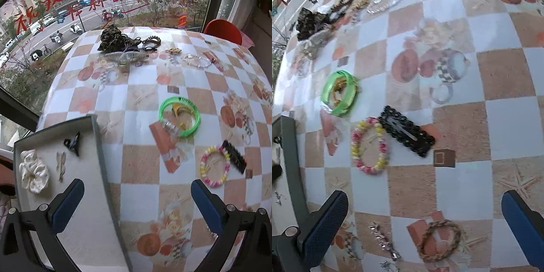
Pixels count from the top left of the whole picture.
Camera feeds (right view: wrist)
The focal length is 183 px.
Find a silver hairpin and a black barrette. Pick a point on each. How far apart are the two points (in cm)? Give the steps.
Silver hairpin: at (385, 241), depth: about 21.8 cm
Black barrette: at (407, 135), depth: about 22.1 cm
Gap in the image plane: about 14.7 cm
Depth gap = 22.1 - 21.8 = 0.3 cm
Total distance = sqrt(gap in the image plane^2 + depth gap^2) = sqrt(14.7^2 + 0.3^2) = 14.7 cm
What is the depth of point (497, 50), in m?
0.198
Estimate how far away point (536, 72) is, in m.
0.178
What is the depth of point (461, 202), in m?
0.196
